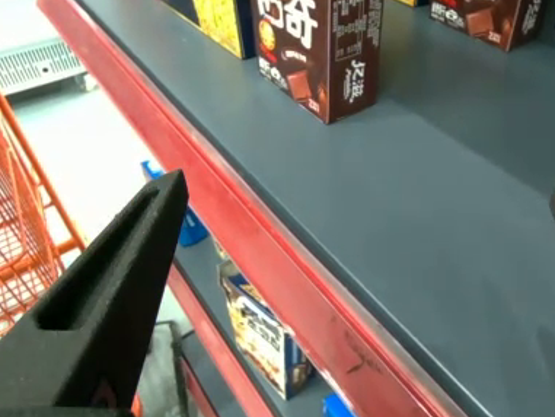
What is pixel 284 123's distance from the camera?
34.3cm

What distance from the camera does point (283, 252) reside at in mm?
276

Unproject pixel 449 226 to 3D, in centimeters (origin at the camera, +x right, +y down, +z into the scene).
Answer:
(9.8, 1.1, 26.4)

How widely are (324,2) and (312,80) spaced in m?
0.057

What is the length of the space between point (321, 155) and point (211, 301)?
1.450 feet

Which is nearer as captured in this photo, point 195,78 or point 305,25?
point 305,25

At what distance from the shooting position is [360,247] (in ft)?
0.859

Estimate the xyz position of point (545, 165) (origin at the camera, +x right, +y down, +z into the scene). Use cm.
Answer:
(17.2, -2.7, 28.9)

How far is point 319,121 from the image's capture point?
342 millimetres

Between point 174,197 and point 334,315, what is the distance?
15.1cm

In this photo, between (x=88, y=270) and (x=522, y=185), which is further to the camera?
(x=522, y=185)

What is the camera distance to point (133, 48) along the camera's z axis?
432mm

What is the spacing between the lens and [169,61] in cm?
41.3

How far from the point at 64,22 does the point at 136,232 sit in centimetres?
50.4

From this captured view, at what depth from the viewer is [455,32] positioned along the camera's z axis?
1.388 ft

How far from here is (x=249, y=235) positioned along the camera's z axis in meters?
0.307

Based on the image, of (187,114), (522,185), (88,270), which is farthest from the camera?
(187,114)

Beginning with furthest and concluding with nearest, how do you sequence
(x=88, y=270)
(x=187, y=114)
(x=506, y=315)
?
(x=187, y=114) > (x=506, y=315) > (x=88, y=270)

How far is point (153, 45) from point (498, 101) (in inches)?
11.56

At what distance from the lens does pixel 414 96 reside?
353 millimetres

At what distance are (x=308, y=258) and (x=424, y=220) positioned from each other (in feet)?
0.231

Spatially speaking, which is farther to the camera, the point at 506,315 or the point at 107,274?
the point at 506,315

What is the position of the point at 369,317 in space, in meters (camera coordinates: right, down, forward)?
(0.046, 0.054, 0.234)
